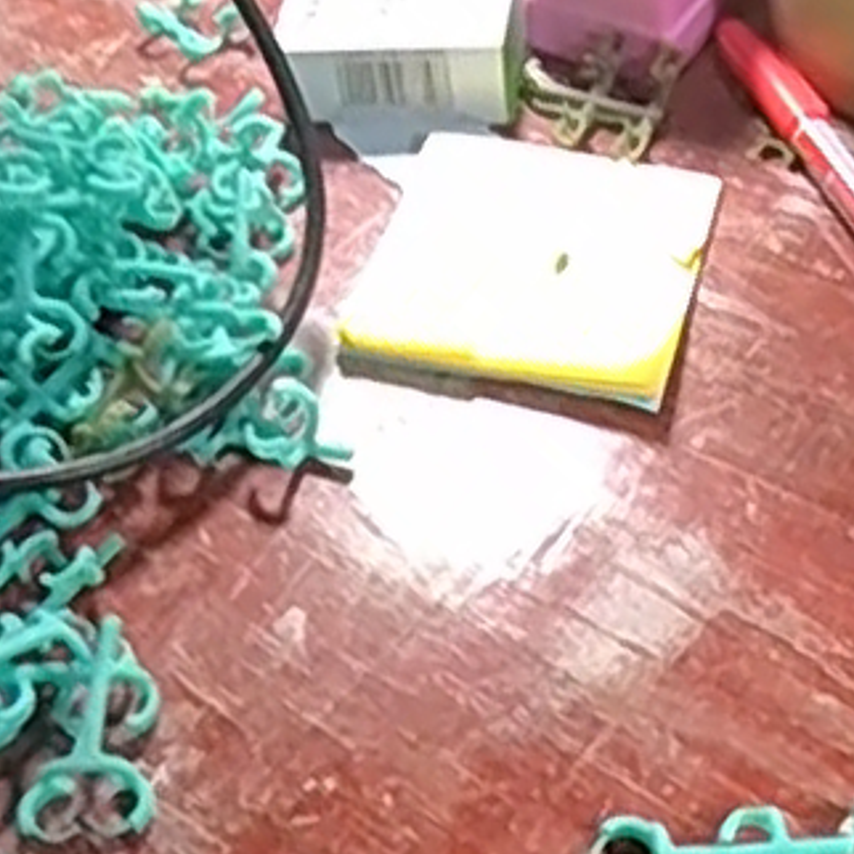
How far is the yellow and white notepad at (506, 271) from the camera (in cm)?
35.9
